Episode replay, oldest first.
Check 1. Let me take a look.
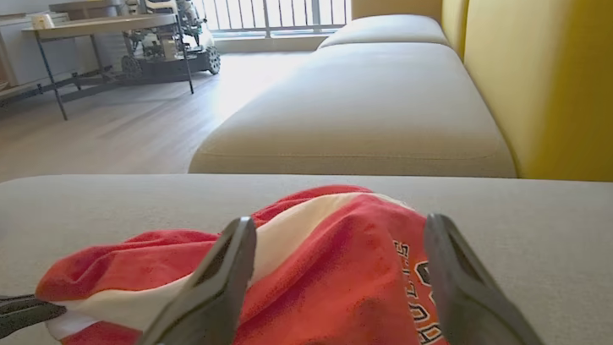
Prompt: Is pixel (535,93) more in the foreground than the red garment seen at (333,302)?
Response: No.

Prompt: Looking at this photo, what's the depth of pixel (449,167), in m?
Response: 0.661 m.

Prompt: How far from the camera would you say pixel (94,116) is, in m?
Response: 2.388 m.

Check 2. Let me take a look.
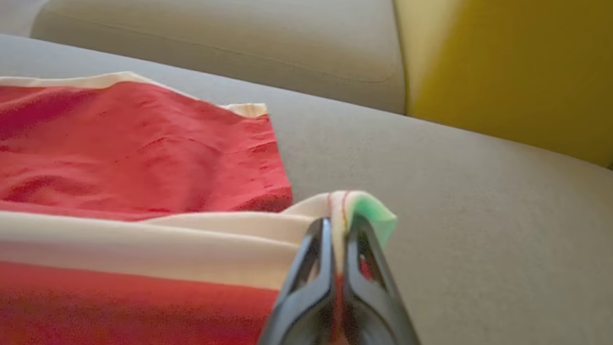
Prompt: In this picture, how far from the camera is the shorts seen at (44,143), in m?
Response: 0.292 m.

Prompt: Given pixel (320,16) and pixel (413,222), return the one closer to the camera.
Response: Pixel (413,222).

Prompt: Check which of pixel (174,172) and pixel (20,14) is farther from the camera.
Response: Pixel (20,14).

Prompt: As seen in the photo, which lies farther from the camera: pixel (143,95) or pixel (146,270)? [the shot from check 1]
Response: Pixel (143,95).

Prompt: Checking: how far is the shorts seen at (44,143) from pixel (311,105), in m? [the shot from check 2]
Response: 0.233 m.

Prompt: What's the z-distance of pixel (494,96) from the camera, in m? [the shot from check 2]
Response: 0.570 m.

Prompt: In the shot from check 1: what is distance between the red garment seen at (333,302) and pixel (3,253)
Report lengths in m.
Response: 0.357 m.

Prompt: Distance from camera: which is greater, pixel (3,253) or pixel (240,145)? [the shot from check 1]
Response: Pixel (240,145).

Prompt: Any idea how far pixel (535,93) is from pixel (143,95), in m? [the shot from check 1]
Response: 2.588 m.

